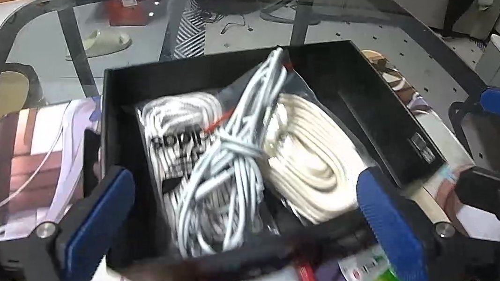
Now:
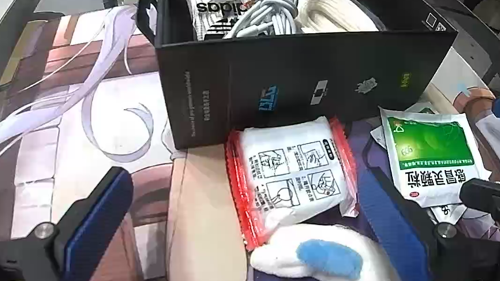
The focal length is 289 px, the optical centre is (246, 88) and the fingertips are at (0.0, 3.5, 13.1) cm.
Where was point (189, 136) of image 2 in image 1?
out of view
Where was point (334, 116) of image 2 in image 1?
[304, 253]
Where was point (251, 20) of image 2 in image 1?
[212, 168]
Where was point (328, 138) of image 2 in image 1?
out of view
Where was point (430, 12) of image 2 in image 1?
[417, 132]
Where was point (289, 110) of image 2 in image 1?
[256, 264]
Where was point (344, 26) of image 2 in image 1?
[318, 152]
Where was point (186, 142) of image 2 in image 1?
out of view
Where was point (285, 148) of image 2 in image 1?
out of view
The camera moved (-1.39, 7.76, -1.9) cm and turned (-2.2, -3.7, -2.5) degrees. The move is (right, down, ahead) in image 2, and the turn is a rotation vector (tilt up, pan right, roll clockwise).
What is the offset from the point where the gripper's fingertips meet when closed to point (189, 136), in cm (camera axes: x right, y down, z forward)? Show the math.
Same point in image 1: out of view, so can't triangulate
Estimated depth ≈ 15.3 cm
Right of the camera = (x − centre x) × depth ÷ focal length = (189 − 246) × 15.3 ÷ 289 = -3.0 cm
Down from the camera = (y − centre y) × depth ÷ focal length = (136 − 88) × 15.3 ÷ 289 = 2.5 cm
Offset = (right, down, depth) − fingertips = (-3.0, 2.5, 15.3) − (0.0, 3.5, 13.1) = (-3.0, -1.0, 2.2) cm
Is that point where the fingertips would close? no
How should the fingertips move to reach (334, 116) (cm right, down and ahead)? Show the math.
Same point in image 1: (304, 253)
Lens distortion: too large to triangulate
Estimated depth ≈ 17.2 cm
Right of the camera ≈ 5.4 cm
Down from the camera ≈ 1.7 cm
Offset = (right, down, depth) − fingertips = (5.4, 1.7, 17.2) − (0.0, 3.5, 13.1) = (5.4, -1.8, 4.1) cm
Is that point where the fingertips would close? no
